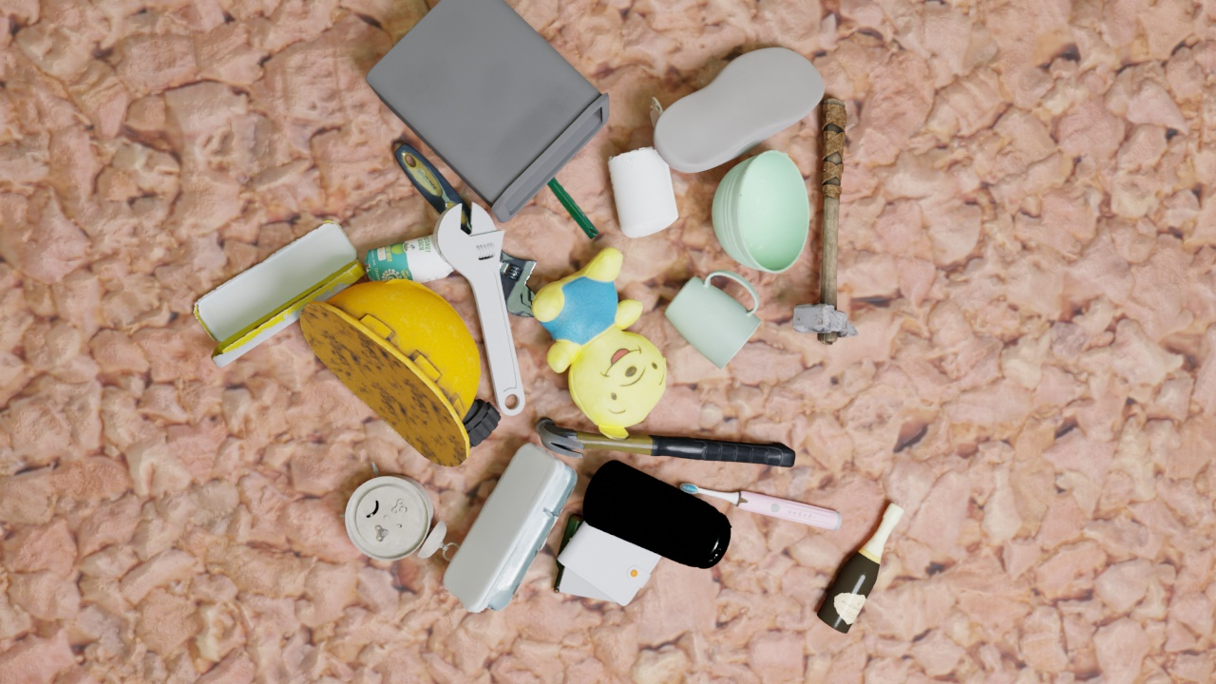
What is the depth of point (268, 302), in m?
1.038
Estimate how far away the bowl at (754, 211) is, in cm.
109.8
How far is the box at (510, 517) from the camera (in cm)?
105.4
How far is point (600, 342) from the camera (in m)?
1.052
